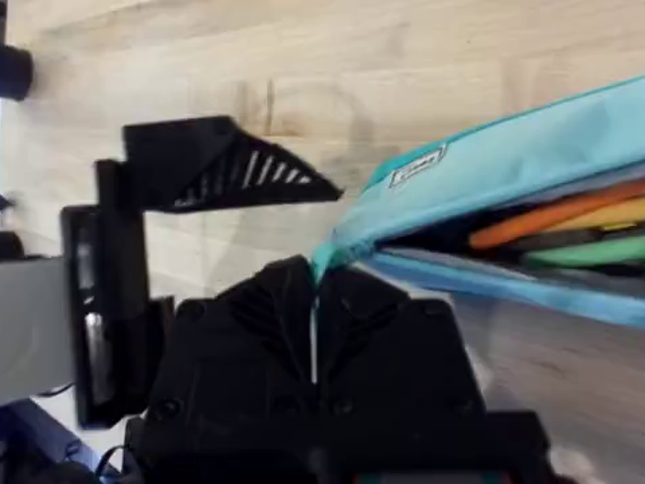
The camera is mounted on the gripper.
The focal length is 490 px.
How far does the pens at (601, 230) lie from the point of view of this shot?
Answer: 22.3 centimeters.
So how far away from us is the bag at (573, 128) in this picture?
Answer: 18.7 centimeters.
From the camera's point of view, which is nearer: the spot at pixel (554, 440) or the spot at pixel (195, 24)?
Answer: The spot at pixel (554, 440).
